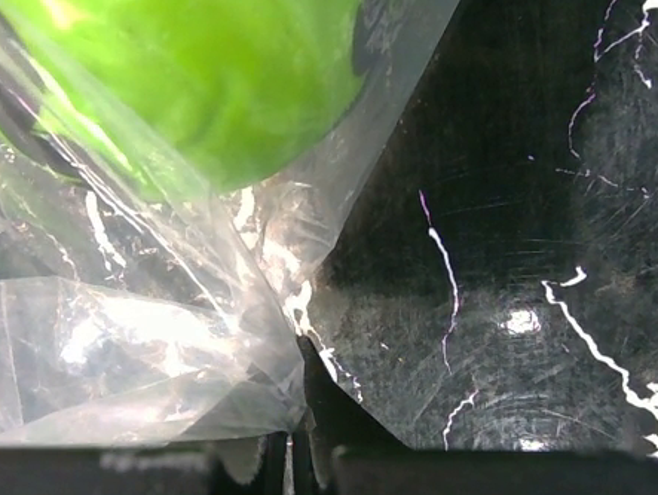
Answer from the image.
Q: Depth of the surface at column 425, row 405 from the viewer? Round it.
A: Roughly 7 inches.
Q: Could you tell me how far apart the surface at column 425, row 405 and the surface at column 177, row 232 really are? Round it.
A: My estimate is 4 inches.
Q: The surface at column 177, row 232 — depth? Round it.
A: Somewhere near 7 inches.
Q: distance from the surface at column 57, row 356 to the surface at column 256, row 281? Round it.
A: Just about 3 inches.
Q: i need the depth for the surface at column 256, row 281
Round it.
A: 7 inches, roughly.
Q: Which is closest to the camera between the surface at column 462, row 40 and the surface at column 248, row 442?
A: The surface at column 248, row 442 is in front.
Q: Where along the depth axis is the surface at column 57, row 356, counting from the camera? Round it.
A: About 8 inches.
